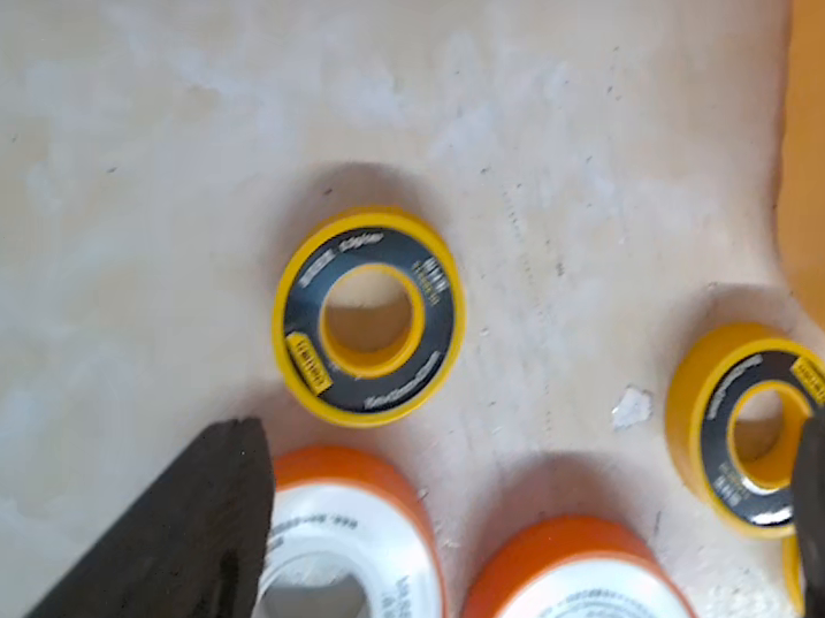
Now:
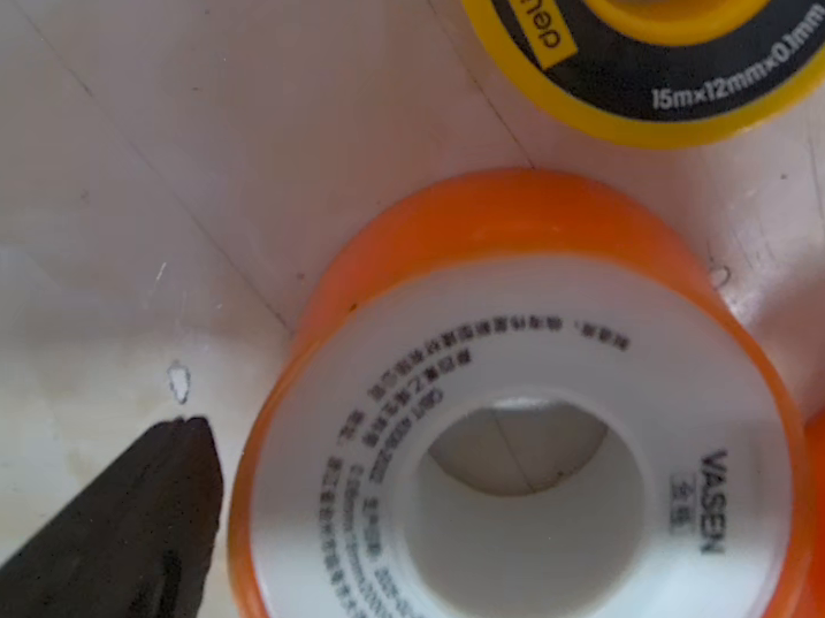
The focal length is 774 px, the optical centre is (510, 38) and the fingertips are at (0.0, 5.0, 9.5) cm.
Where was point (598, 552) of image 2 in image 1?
out of view
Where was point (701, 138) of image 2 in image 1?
[388, 420]
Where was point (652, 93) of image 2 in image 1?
[366, 400]
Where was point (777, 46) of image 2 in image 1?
[420, 372]
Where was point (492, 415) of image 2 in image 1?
[305, 592]
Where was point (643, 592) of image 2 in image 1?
out of view
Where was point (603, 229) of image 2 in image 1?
[346, 469]
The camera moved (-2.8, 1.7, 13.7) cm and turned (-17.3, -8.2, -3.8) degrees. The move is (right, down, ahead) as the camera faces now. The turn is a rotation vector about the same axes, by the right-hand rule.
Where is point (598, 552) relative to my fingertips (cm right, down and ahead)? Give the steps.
In image 1: out of view, so can't triangulate
Estimated depth ≈ 9.9 cm
Right of the camera ≈ 1.1 cm
Down from the camera ≈ 6.2 cm
From the fingertips = (right, down, depth) - fingertips = (1.1, 6.2, 9.9) - (0.0, 5.0, 9.5) = (1.1, 1.2, 0.4) cm
Would closing now pinch that exact spot? maybe
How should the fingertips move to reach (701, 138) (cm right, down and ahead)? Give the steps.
In image 1: (388, 420)
Lens distortion: small
With the camera's turn undone = (388, 420) rotated by (17.3, 8.2, 3.8) degrees = (491, 153)
Disparity in x = 491 - 701 = -210 px
Pixels from centre = 491 - 510 = -19 px
Depth = (focal length * move right - pixels from centre * move ahead) / disparity = (774 * (-2.8) - (-19) * 13.7) / (-210) = (-2167.2 - (-260.3)) / (-210) = -1906.9 / (-210) = 9.1 cm
Right of the camera = (x - centre x) * depth / focal length = (701 - 510) * 9.1 / 774 = 2.2 cm
Down from the camera = (y - centre y) * depth / focal length = (138 - 38) * 9.1 / 774 = 1.2 cm
From the fingertips = (right, down, depth) - fingertips = (2.2, 1.2, 9.1) - (0.0, 5.0, 9.5) = (2.2, -3.8, -0.4) cm
Would closing now pinch that exact spot? no
